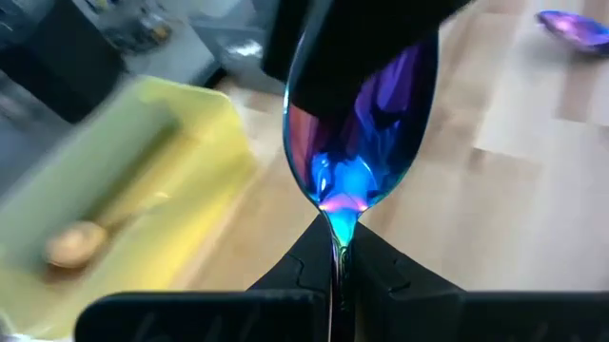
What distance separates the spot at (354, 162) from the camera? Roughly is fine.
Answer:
9 centimetres.
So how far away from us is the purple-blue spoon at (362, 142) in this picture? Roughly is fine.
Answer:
8 centimetres.
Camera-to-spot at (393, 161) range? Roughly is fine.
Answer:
9 centimetres.
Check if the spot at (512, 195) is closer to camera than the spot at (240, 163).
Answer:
Yes.
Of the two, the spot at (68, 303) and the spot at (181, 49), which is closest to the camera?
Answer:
The spot at (68, 303).
